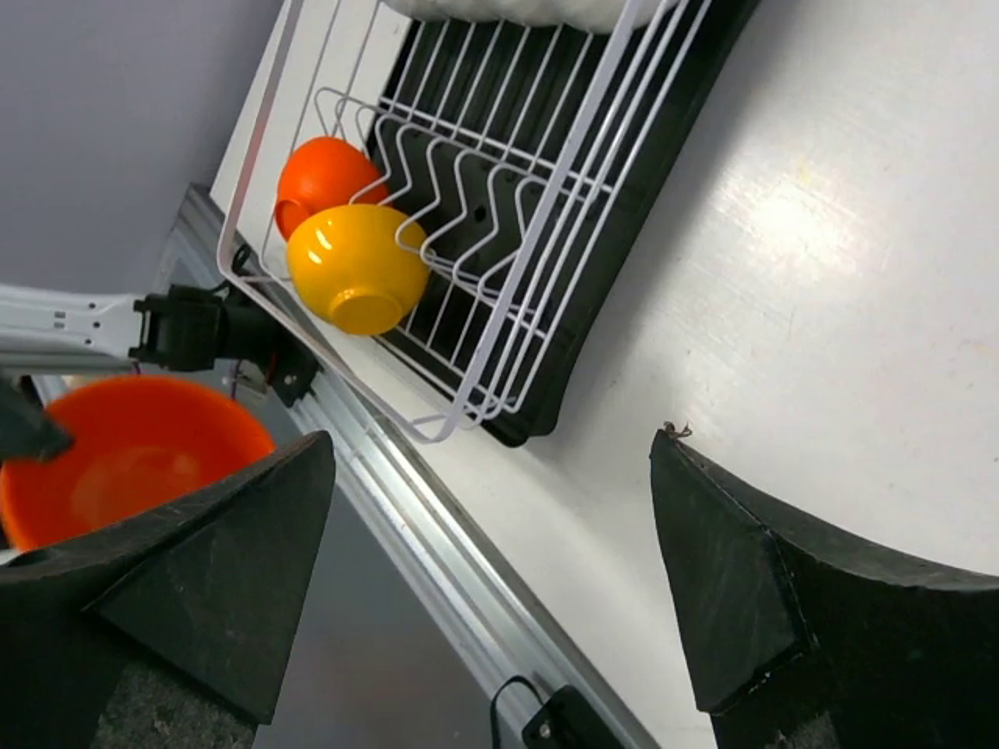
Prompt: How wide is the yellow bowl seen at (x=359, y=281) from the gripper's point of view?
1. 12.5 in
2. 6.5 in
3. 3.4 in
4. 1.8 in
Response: 3.

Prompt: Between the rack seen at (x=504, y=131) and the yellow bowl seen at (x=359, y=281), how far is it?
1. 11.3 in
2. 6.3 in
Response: 2.

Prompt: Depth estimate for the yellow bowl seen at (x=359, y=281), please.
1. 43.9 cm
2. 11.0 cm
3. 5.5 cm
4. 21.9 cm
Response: 1.

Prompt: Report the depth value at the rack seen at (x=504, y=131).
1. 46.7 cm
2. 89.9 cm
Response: 1.

